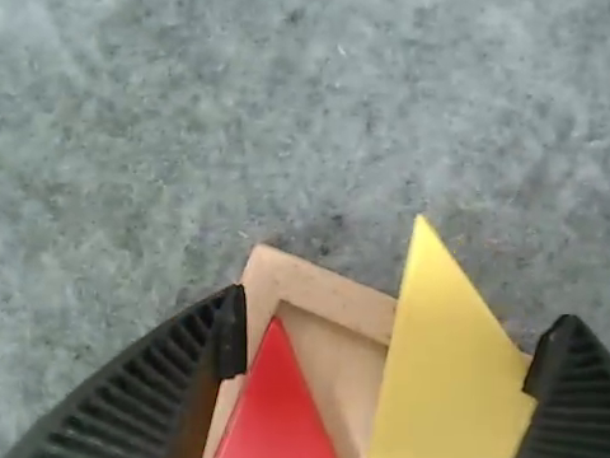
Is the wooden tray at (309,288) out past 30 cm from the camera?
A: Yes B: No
B: No
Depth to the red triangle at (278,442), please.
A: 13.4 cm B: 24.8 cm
A: 13.4 cm
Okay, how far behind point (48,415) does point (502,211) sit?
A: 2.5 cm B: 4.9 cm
B: 4.9 cm
